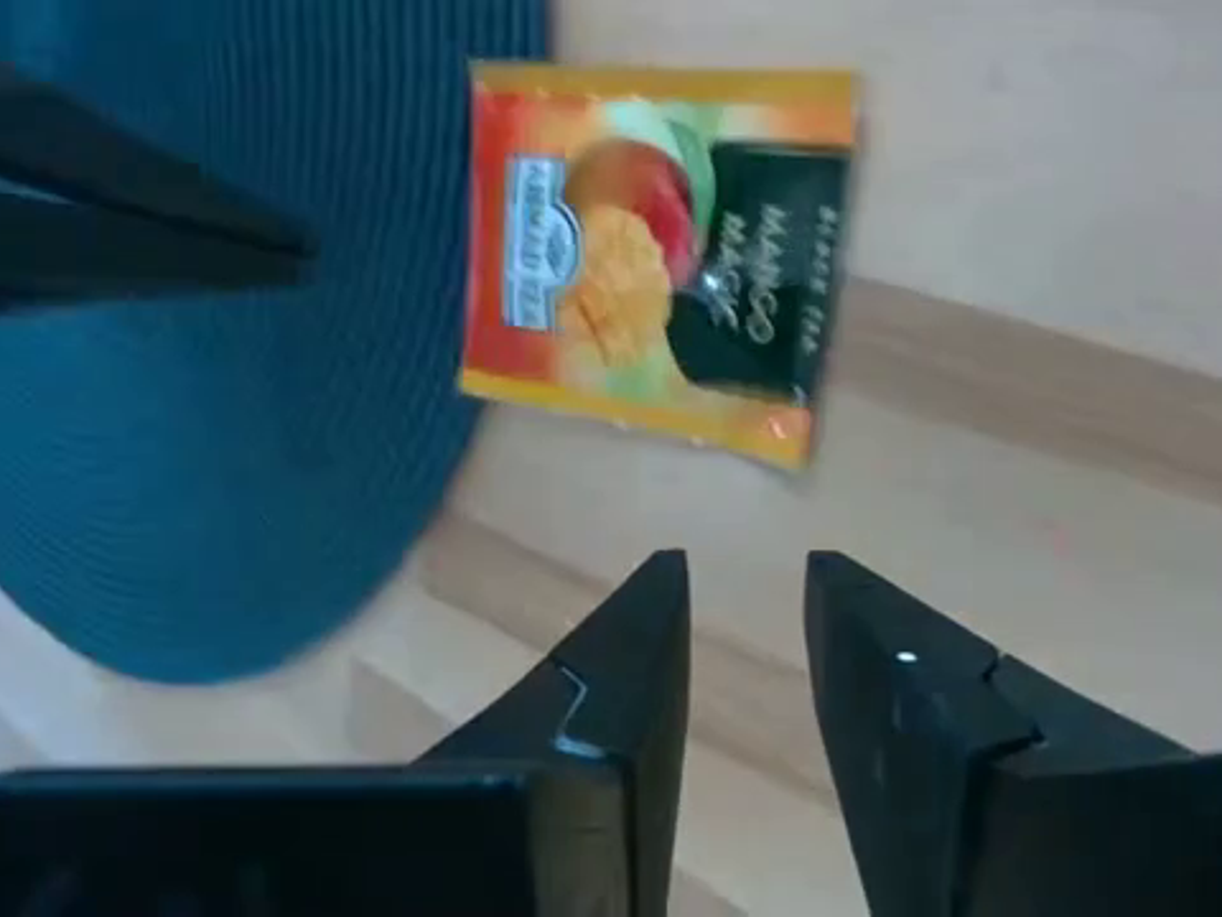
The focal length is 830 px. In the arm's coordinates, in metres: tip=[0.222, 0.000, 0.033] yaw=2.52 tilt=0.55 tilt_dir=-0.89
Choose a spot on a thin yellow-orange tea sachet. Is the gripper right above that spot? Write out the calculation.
Thin yellow-orange tea sachet: pixel (655, 174)
Going straight down, the gripper lands at: (870, 516)
Offset right in the picture ≈ -0.042 m
Offset up in the picture ≈ 0.059 m
Picture right, in the arm's axes = (cos(yaw), sin(yaw)) = (cos(2.52), sin(2.52)) = (-0.813, 0.582)
Picture up, in the arm's axes = (-sin(yaw), cos(yaw)) = (-0.582, -0.813)
Move = offset right · picture right + offset up · picture up = -0.042 · (-0.813, 0.582) + 0.059 · (-0.582, -0.813) = (0.000, -0.072) m
Target = tip + move = (0.222, 0.000) + (0.000, -0.072) = (0.222, -0.072) m
Length of the move = √(0.000² + (-0.072)²) = 0.072 m
Lined up (within 0.02 m)? 0.072 ≥ 0.02, so no
